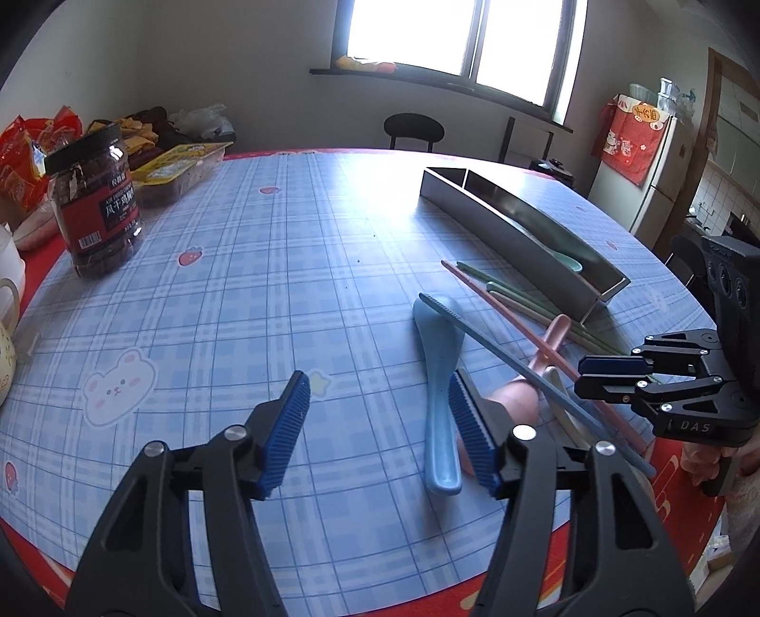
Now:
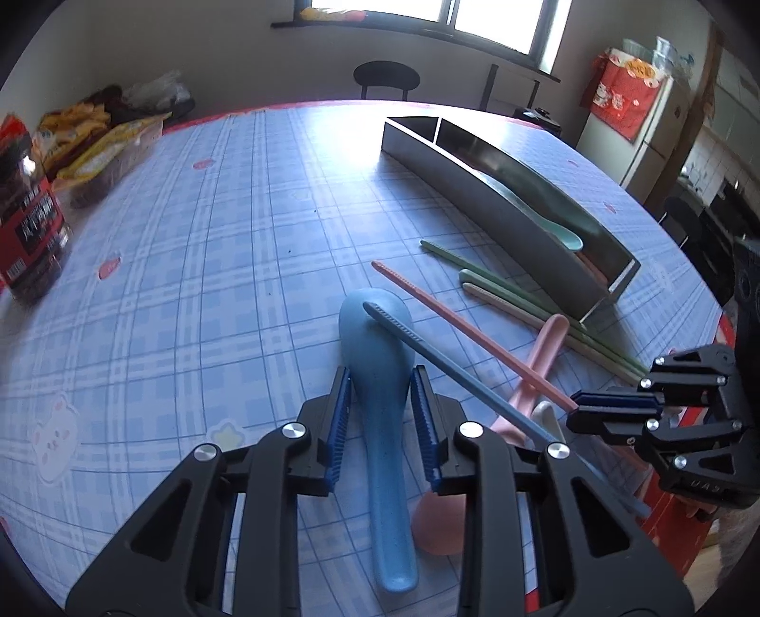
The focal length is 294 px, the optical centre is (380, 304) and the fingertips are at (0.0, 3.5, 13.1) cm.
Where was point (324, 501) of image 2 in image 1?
[395, 429]
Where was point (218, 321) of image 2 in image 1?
[305, 302]
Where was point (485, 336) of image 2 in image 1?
[507, 322]
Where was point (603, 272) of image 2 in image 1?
[599, 288]
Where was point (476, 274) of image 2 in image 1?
[499, 285]
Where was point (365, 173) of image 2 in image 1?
[409, 211]
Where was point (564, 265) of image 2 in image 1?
[566, 281]
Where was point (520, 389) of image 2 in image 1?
[536, 356]
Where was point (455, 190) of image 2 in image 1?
[482, 227]
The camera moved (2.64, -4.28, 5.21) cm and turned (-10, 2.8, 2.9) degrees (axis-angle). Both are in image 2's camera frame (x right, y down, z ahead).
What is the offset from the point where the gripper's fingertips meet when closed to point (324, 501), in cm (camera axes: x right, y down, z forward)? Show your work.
In image 1: (395, 429)
Lens distortion: too large to triangulate
Depth ≈ 10.0 cm
Right of the camera ≈ -2.3 cm
Down from the camera ≈ 8.1 cm
Offset = (right, down, depth) − fingertips = (-2.3, 8.1, 10.0) − (0.0, 3.5, 13.1) = (-2.3, 4.6, -3.1) cm
Between the fingers? no
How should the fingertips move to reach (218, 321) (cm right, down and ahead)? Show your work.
In image 1: (305, 302)
Lens distortion: too large to triangulate
Depth ≈ 14.5 cm
Right of the camera ≈ -9.0 cm
Down from the camera ≈ 0.9 cm
Offset = (right, down, depth) − fingertips = (-9.0, 0.9, 14.5) − (0.0, 3.5, 13.1) = (-9.0, -2.6, 1.4) cm
Between the fingers? no
